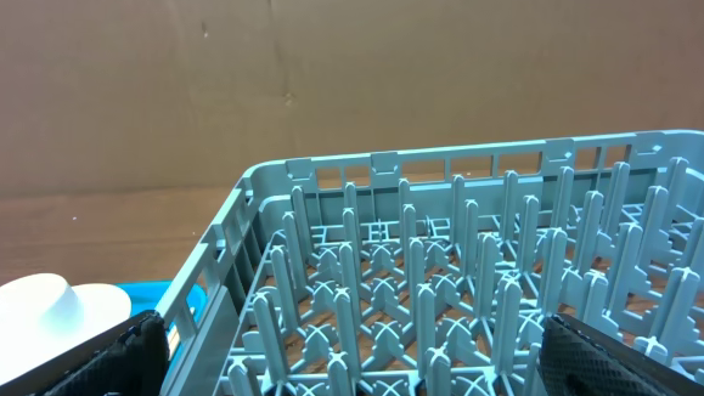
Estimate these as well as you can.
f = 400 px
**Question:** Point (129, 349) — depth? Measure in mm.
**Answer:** ~81 millimetres

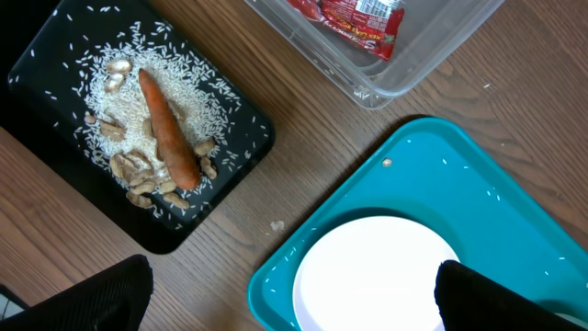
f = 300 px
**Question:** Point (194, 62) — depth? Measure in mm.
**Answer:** ~303 millimetres

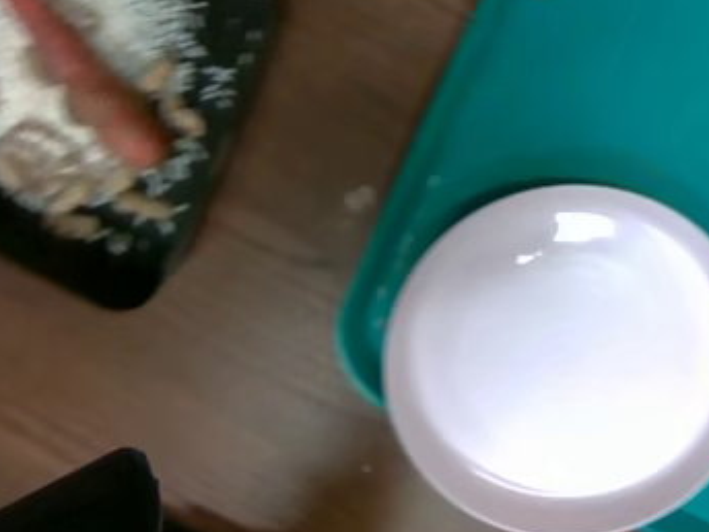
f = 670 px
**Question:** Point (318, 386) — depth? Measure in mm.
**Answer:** ~390 millimetres

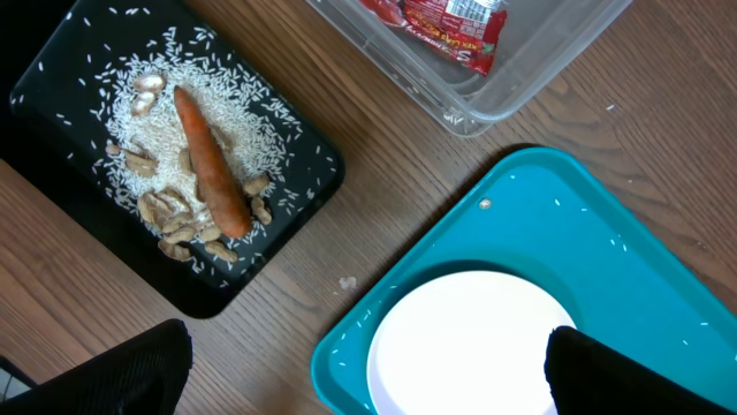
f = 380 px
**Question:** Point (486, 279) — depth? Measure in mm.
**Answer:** ~315 millimetres

